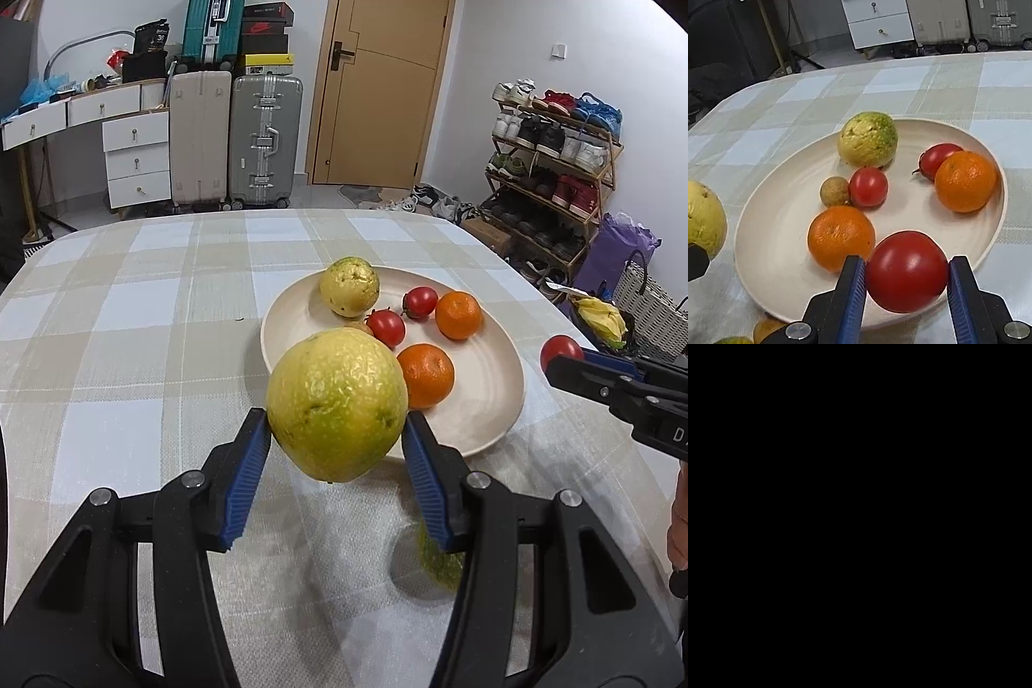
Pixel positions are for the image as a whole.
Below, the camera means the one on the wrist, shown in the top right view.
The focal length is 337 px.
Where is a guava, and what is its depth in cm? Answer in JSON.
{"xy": [867, 138], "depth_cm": 25.7}
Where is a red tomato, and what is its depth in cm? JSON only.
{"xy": [907, 270], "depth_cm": 11.1}
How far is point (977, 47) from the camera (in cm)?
160.7
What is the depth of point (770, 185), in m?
0.272
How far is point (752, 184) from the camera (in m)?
0.322
